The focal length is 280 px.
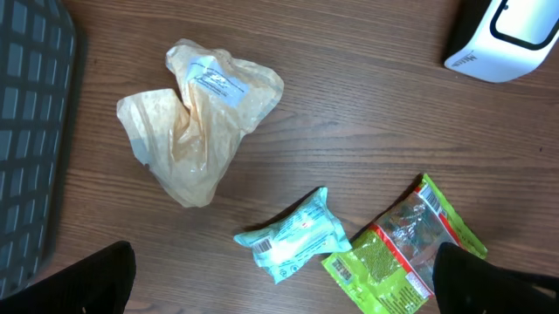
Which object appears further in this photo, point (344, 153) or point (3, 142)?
point (344, 153)

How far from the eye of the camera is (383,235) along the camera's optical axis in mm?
364

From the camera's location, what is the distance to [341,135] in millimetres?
376

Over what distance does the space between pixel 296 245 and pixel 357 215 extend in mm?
101

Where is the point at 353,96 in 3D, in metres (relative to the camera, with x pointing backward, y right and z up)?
(-0.374, 0.095, 0.081)

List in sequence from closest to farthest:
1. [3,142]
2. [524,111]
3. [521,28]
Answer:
[3,142]
[521,28]
[524,111]

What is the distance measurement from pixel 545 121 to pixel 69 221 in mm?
658

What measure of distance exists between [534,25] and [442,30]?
96mm

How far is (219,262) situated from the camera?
1.240 feet

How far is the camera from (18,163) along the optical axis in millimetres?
270

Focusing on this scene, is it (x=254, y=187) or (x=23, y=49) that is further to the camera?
(x=254, y=187)

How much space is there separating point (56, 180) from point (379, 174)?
420 mm

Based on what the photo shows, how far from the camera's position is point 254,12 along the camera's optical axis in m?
0.36

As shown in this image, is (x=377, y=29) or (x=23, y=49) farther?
(x=377, y=29)

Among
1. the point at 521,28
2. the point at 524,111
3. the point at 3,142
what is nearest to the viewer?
the point at 3,142

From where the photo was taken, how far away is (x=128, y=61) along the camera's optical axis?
1.160 feet

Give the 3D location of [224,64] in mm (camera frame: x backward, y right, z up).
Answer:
(-315, -64, 103)

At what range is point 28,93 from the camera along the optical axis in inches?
10.49

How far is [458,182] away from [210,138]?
1.106 ft

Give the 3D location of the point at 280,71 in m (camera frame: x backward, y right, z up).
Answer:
(-0.366, -0.001, 0.111)

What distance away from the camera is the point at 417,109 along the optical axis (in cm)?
38.0

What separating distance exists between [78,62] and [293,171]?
30.2 centimetres

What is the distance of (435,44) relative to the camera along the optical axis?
1.235 feet
